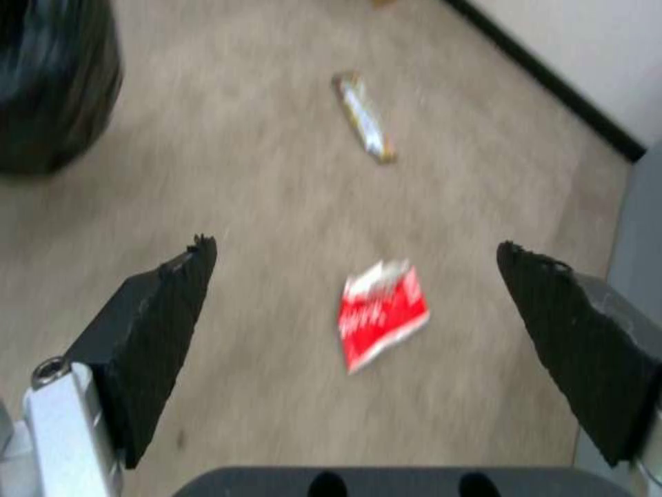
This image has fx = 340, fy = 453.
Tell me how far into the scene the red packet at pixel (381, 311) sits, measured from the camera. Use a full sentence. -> The range from the camera to the red packet at pixel (381, 311) is 52.3 centimeters.
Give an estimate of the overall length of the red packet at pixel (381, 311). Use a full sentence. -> The span of the red packet at pixel (381, 311) along its longest direction is 15.7 centimeters.
